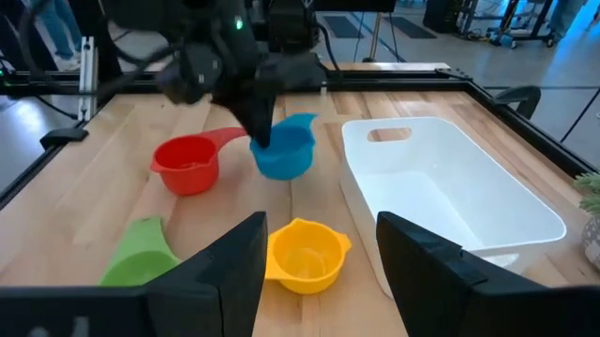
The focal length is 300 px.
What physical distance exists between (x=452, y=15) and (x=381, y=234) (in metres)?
5.339

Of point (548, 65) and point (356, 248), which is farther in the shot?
point (548, 65)

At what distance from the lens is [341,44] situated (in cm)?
351.8

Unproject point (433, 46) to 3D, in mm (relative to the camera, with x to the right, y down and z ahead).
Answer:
(1768, -1627, 3909)

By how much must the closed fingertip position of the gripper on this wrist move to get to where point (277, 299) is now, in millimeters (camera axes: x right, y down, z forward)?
(-29, 97, 164)

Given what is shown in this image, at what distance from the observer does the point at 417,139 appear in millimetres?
395

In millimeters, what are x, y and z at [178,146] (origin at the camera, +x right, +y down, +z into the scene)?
(-154, -32, 392)

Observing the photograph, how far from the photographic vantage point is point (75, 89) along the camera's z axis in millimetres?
599

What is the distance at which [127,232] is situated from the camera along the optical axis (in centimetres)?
30.7

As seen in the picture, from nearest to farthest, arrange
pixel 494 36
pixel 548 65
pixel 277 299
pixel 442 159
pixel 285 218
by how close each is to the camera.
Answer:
pixel 277 299 < pixel 285 218 < pixel 442 159 < pixel 548 65 < pixel 494 36

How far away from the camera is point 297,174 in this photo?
0.346 metres

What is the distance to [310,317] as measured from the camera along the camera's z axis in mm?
260

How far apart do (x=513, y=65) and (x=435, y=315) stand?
420.9cm

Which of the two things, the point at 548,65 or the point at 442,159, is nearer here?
the point at 442,159

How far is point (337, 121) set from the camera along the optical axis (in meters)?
0.545

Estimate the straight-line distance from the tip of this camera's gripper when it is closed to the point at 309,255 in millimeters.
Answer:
202

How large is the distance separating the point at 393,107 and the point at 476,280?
1.891 feet

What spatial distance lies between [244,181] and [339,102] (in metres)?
0.298

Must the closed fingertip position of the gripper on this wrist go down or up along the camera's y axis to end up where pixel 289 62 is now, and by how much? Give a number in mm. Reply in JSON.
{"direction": "up", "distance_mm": 119}

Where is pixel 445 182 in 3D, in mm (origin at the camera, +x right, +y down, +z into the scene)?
(188, 13, 382)

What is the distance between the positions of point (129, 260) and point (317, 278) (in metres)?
0.170

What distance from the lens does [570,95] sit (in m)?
2.749

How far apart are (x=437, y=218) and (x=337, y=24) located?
4520 mm

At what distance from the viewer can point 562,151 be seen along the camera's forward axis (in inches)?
17.55

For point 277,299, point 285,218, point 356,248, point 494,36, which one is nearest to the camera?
point 277,299

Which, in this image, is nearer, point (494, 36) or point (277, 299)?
point (277, 299)

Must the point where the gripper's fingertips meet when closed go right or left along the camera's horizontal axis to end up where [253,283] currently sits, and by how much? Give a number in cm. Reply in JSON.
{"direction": "left", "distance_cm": 2.3}
